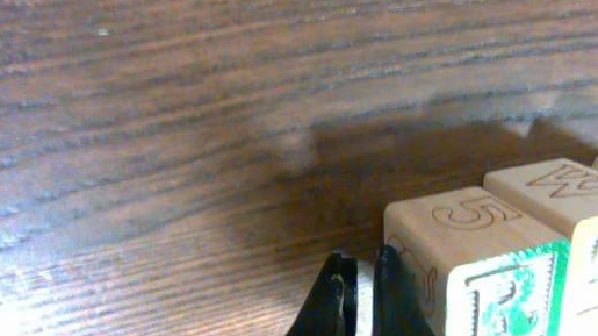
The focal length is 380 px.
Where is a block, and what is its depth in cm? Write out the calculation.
Position in the image: (483, 255)
Opposite edges: (405, 267), (566, 267)
Span in the image = 566 - 405 = 161 px
True span ≈ 3.4 cm
Depth = focal length * true span / span in the image = 380 * 3.4 / 161 = 8.0 cm
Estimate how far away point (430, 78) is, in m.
0.09
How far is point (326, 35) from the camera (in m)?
0.08
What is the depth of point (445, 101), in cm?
9.7
